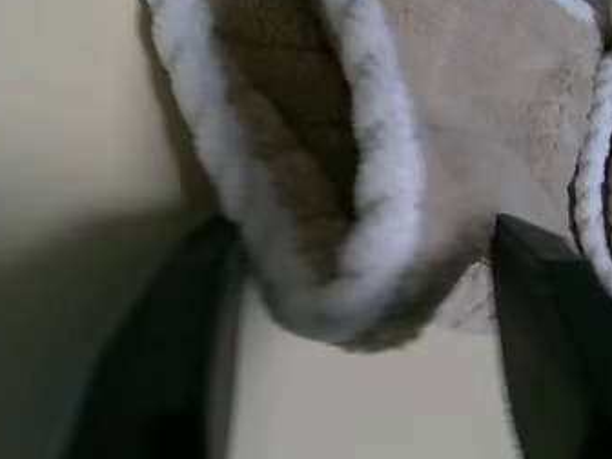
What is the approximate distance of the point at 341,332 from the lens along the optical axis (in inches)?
4.02

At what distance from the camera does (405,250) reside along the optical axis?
0.319 ft

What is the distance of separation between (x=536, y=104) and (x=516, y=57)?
0.02 m

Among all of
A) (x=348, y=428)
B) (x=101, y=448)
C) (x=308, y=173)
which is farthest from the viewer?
(x=348, y=428)

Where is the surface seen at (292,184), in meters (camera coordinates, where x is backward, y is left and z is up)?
(-0.107, 0.002, 0.007)

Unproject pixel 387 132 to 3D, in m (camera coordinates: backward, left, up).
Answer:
(-0.095, -0.011, 0.013)

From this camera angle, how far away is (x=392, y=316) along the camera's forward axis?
10.2 centimetres

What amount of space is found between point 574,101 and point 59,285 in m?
0.15

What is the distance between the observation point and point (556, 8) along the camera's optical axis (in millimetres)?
189

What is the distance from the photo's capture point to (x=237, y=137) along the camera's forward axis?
0.11 meters

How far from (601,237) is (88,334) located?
155 millimetres

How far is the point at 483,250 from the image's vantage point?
11.7 cm

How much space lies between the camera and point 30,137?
10.7cm

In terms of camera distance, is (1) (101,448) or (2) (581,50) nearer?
(1) (101,448)

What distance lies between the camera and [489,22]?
0.16 metres

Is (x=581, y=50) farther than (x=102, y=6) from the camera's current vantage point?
Yes

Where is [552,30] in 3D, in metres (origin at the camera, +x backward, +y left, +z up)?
(-0.190, -0.067, 0.054)

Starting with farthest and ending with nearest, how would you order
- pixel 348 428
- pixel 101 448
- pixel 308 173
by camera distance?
pixel 348 428
pixel 308 173
pixel 101 448

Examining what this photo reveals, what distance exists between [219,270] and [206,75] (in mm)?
32

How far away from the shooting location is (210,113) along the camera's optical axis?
0.11m

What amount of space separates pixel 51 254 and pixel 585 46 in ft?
0.54

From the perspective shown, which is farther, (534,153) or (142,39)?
(534,153)
